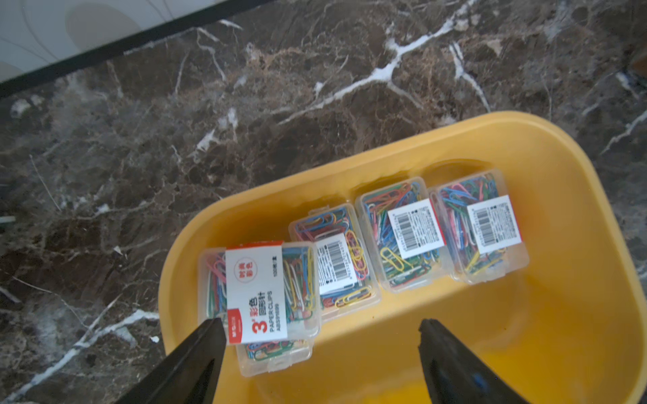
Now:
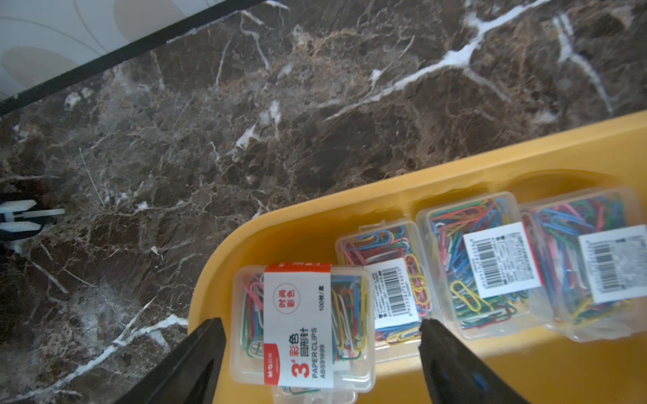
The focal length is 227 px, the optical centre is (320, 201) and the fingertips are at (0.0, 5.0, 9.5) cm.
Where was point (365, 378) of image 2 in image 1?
[314, 329]
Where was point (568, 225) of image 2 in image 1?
[461, 199]
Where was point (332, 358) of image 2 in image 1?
[285, 314]
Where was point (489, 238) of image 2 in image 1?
[406, 212]
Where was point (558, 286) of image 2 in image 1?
[456, 245]
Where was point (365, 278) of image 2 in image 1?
[311, 249]
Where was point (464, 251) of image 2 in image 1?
[389, 224]
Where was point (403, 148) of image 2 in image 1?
[344, 147]
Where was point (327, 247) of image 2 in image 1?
[282, 231]
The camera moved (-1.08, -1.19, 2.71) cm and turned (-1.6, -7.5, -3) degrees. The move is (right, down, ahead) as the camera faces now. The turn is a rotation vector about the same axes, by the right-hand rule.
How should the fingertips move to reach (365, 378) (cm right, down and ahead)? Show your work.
Match in image 1: (314, 329)
Lens distortion: small
Corrected for the turn = (314, 329) rotated by (1.6, 7.5, 3) degrees = (337, 321)
Parallax in y = 321 − 378 = -57 px
Pixels from centre = 321 − 201 = 120 px
Depth = (focal length × move down − pixels from centre × move ahead) ÷ parallax = (227 × (-1.19) − 120 × 2.71) ÷ (-57) = (-270.13 − 325.2) ÷ (-57) = -595.33 ÷ (-57) = 10.4 cm
Right of the camera ≈ 2.1 cm
Down from the camera ≈ 7.6 cm
Offset = (right, down, depth) − fingertips = (2.1, 7.6, 10.4) − (0.0, 5.0, 9.5) = (2.1, 2.6, 0.9) cm
Between the fingers? no
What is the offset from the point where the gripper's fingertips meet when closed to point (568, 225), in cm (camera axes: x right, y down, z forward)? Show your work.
Match in image 1: (461, 199)
Lens distortion: small
Corrected for the turn = (461, 199) rotated by (1.6, 7.5, 3) degrees = (506, 201)
Parallax in x = 506 − 568 = -62 px
Pixels from centre = 506 − 320 = 186 px
Depth = (focal length × move right − pixels from centre × move ahead) ÷ parallax = (227 × (-1.08) − 186 × 2.71) ÷ (-62) = (-245.16 − 504.06) ÷ (-62) = -749.22 ÷ (-62) = 12.1 cm
Right of the camera = (x − centre x) × depth ÷ focal length = (568 − 320) × 12.1 ÷ 227 = 13.2 cm
Down from the camera = (y − centre y) × depth ÷ focal length = (225 − 201) × 12.1 ÷ 227 = 1.3 cm
Offset = (right, down, depth) − fingertips = (13.2, 1.3, 12.1) − (0.0, 5.0, 9.5) = (13.2, -3.7, 2.6) cm
Between the fingers? no
